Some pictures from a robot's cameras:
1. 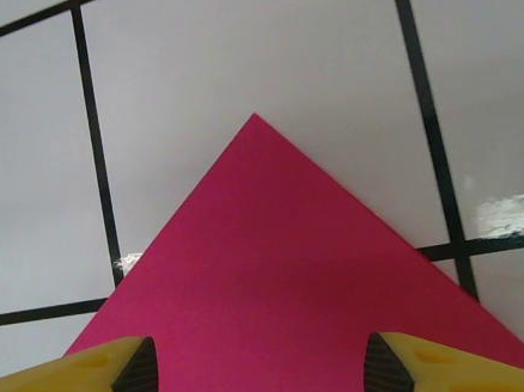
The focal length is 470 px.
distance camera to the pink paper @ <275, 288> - 13 centimetres
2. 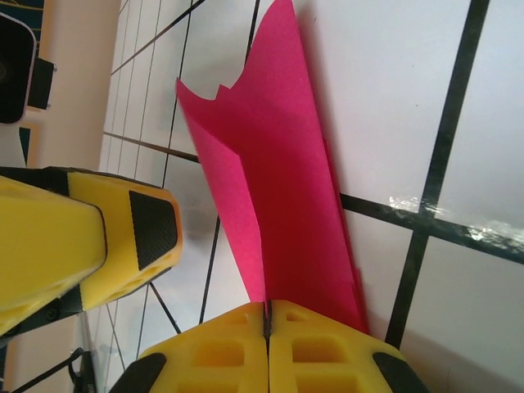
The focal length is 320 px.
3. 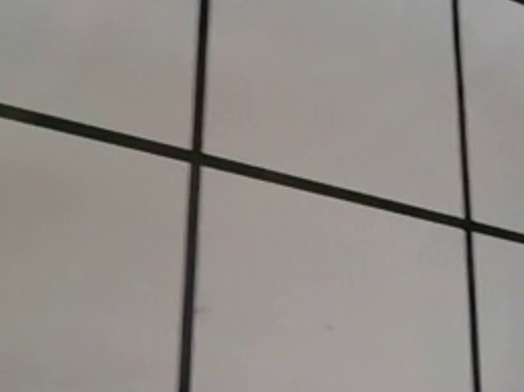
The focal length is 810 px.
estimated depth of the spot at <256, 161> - 24 centimetres
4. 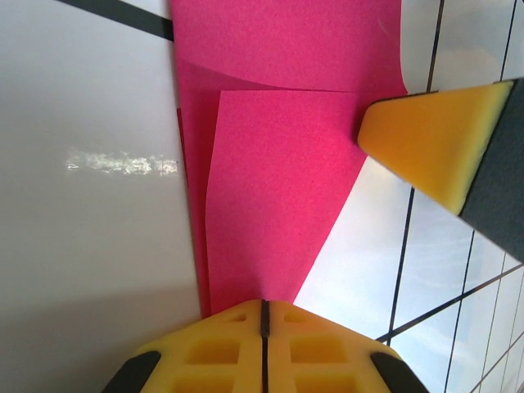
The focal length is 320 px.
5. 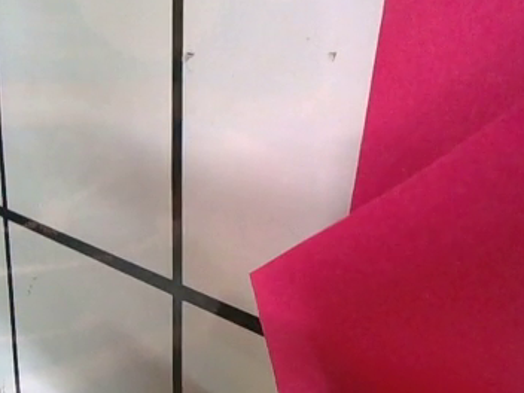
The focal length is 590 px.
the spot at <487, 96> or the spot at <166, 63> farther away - the spot at <166, 63>
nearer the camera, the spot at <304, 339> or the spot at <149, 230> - the spot at <304, 339>
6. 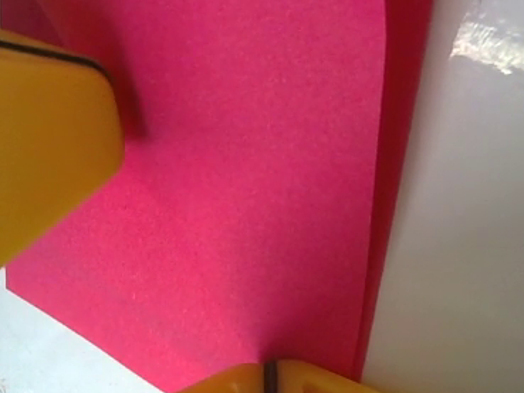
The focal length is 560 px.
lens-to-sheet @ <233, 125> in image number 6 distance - 9 centimetres
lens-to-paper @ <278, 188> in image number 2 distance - 11 centimetres
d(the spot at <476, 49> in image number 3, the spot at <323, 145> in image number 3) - 9 centimetres
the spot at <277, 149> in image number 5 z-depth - 12 centimetres
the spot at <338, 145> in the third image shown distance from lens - 25 centimetres
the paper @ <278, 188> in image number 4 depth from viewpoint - 9 centimetres
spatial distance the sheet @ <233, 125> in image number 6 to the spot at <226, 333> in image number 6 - 4 centimetres
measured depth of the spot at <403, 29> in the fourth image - 12 centimetres
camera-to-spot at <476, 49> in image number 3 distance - 30 centimetres
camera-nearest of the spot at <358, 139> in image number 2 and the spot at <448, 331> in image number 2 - the spot at <448, 331> in image number 2
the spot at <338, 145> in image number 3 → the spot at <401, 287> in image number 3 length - 5 centimetres
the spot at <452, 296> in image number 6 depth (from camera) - 8 centimetres
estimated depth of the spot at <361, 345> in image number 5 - 8 centimetres
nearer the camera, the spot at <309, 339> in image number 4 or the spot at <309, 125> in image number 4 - the spot at <309, 339> in image number 4
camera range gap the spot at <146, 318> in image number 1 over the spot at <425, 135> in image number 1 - 2 centimetres
